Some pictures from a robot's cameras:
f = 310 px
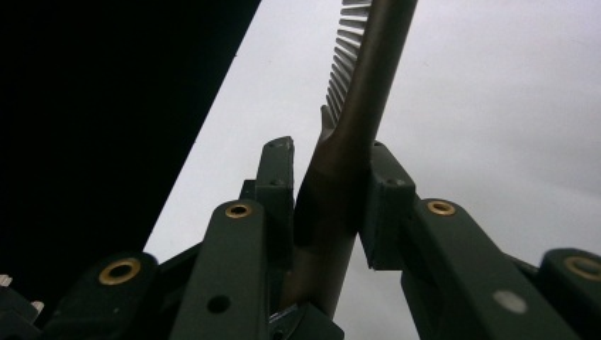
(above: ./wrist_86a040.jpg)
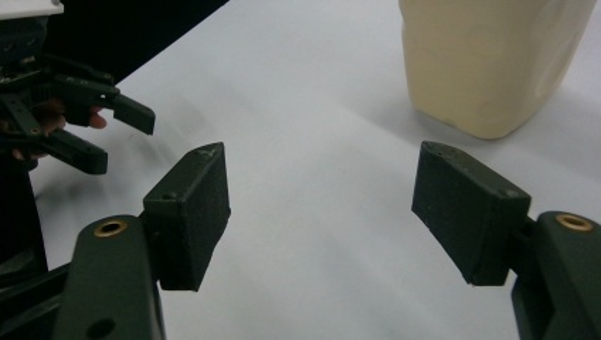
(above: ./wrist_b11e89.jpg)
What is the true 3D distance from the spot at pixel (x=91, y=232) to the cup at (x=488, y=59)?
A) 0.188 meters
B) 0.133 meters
A
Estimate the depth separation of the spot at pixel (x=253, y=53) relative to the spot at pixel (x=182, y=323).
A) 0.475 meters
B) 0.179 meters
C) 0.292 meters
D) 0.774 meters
B
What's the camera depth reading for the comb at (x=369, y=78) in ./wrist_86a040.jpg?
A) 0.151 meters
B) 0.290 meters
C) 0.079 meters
C
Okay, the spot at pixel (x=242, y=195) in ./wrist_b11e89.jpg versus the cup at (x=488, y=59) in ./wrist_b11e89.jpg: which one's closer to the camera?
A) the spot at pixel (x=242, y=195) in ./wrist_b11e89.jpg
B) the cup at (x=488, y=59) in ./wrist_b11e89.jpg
B
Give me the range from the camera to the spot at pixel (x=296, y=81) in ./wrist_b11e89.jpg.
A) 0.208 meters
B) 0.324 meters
B
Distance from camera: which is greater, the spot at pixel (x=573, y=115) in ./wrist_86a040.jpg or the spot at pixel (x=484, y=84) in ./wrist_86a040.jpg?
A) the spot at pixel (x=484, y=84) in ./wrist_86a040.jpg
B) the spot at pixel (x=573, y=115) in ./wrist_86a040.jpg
A
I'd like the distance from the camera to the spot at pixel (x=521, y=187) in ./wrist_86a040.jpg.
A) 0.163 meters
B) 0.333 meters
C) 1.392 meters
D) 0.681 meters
A
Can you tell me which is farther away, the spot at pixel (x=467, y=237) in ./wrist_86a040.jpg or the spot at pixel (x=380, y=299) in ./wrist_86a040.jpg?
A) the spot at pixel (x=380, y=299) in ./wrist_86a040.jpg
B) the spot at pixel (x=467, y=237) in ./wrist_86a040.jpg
A
